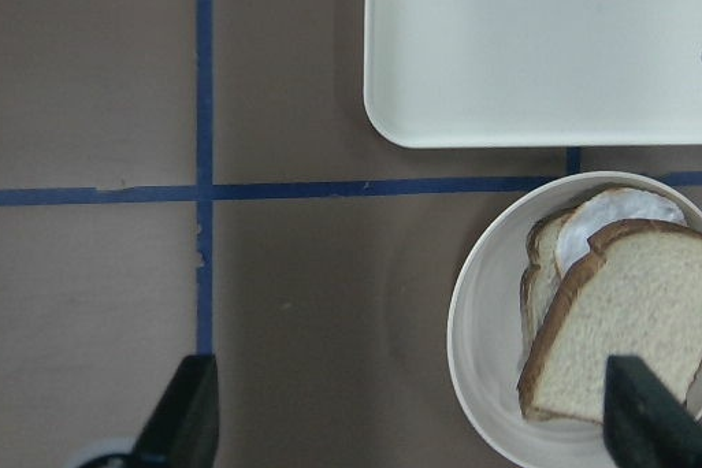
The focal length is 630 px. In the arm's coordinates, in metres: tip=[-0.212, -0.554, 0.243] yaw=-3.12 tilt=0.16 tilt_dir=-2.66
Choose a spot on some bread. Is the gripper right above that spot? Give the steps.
Bread: at (649, 283)
Spot straight below the gripper: (326, 217)
Gap right in the picture ≈ 0.193 m
Gap up in the picture ≈ -0.041 m
Picture right, in the arm's axes = (cos(yaw), sin(yaw)) = (cos(-3.12), sin(-3.12)) = (-1.000, -0.022)
Picture up, in the arm's axes = (-sin(yaw), cos(yaw)) = (0.022, -1.000)
Move = gap right × picture right + gap up × picture up = 0.193 × (-1.000, -0.022) + (-0.041) × (0.022, -1.000) = (-0.194, 0.037) m
New position = tip + move = (-0.212, -0.554) + (-0.194, 0.037) = (-0.406, -0.517) m
Length of the move = √((-0.194)² + 0.037²) = 0.197 m
Lined up (within 0.02 m)? 0.197 ≥ 0.02, so no
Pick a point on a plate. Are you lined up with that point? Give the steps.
Plate: at (485, 338)
Spot straight below the gripper: (326, 217)
Gap right in the picture ≈ 0.103 m
Gap up in the picture ≈ -0.083 m
Picture right, in the arm's axes = (cos(yaw), sin(yaw)) = (cos(-3.12), sin(-3.12)) = (-1.000, -0.022)
Picture up, in the arm's axes = (-sin(yaw), cos(yaw)) = (0.022, -1.000)
Move = gap right × picture right + gap up × picture up = 0.103 × (-1.000, -0.022) + (-0.083) × (0.022, -1.000) = (-0.105, 0.081) m
New position = tip + move = (-0.212, -0.554) + (-0.105, 0.081) = (-0.317, -0.473) m
Length of the move = √((-0.105)² + 0.081²) = 0.133 m
Lined up (within 0.02 m)? 0.133 ≥ 0.02, so no
